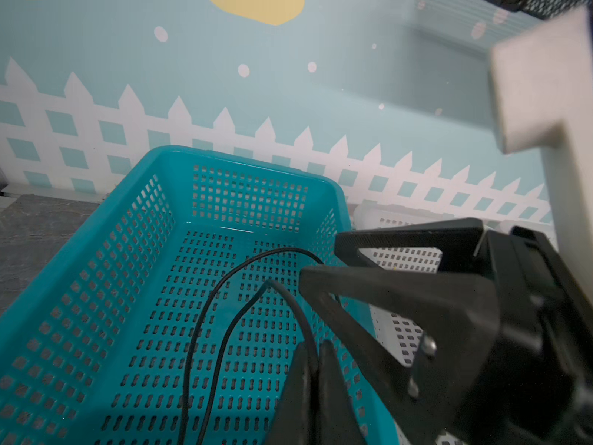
How far away from the viewer does pixel (132,84) sit?
[A] 58.6 centimetres
[B] 18.7 centimetres
[C] 33.1 centimetres
Answer: [C] 33.1 centimetres
How far away from the viewer does pixel (178,314) sit?
[A] 137.0 centimetres
[B] 64.1 centimetres
[C] 14.1 centimetres
[D] 30.0 centimetres
Answer: [D] 30.0 centimetres
How far away from the viewer does pixel (201,228) sit?
[A] 25.9 centimetres
[B] 39.1 centimetres
Answer: [B] 39.1 centimetres
How far away from the viewer does pixel (538,187) sit?
[A] 46.4 centimetres
[B] 21.8 centimetres
[C] 10.2 centimetres
Answer: [A] 46.4 centimetres
How far away from the viewer does pixel (430,87) sit?
[A] 65.9 centimetres
[B] 34.2 centimetres
[C] 17.8 centimetres
Answer: [B] 34.2 centimetres
How far away from the viewer does pixel (196,229) sit?
[A] 18.0 centimetres
[B] 38.8 centimetres
Answer: [B] 38.8 centimetres
What's the range from the camera to pixel (97,195)?
[A] 26.3 centimetres
[B] 42.8 centimetres
Answer: [B] 42.8 centimetres
